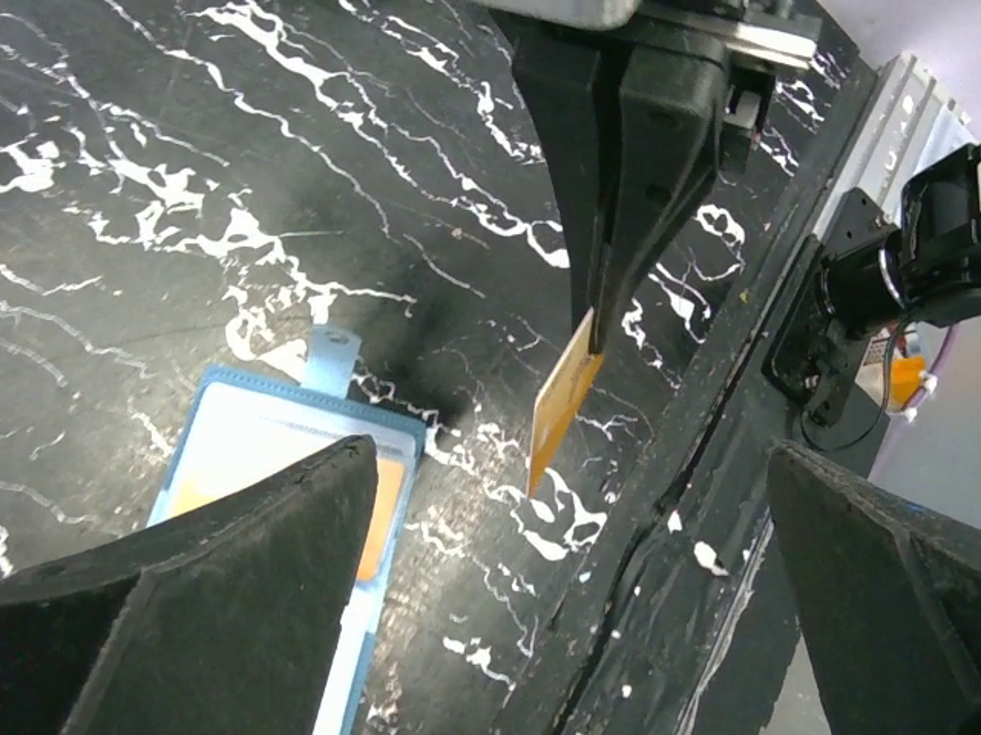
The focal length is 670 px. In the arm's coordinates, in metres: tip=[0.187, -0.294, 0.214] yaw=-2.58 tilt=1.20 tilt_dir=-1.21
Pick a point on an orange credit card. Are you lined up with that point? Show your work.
Orange credit card: at (566, 378)
Spot straight below the gripper: (382, 507)
Offset right in the image ≈ 0.035 m
Offset up in the image ≈ 0.039 m
Image right, in the arm's axes = (cos(yaw), sin(yaw)) = (cos(-2.58), sin(-2.58)) = (-0.846, -0.533)
Image up, in the arm's axes = (-sin(yaw), cos(yaw)) = (0.533, -0.846)
Move = offset right × image right + offset up × image up = 0.035 × (-0.846, -0.533) + 0.039 × (0.533, -0.846) = (-0.009, -0.052) m
New position = tip + move = (0.187, -0.294) + (-0.009, -0.052) = (0.178, -0.346) m
Length of the move = √((-0.009)² + (-0.052)²) = 0.053 m
Lined up (within 0.02 m)? 0.053 ≥ 0.02, so no
